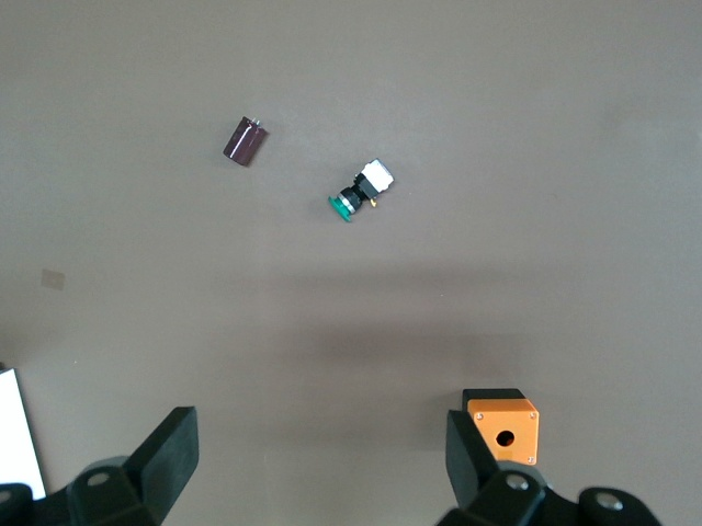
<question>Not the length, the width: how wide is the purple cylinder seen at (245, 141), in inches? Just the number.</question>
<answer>1.3</answer>
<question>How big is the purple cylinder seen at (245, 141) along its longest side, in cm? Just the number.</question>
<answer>5.4</answer>
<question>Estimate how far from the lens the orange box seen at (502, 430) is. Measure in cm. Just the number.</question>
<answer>51.0</answer>
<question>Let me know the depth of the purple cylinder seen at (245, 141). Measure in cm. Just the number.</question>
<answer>50.1</answer>
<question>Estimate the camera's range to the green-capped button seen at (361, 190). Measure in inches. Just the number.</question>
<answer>19.9</answer>
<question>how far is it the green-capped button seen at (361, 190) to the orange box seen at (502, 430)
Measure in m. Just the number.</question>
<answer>0.336</answer>
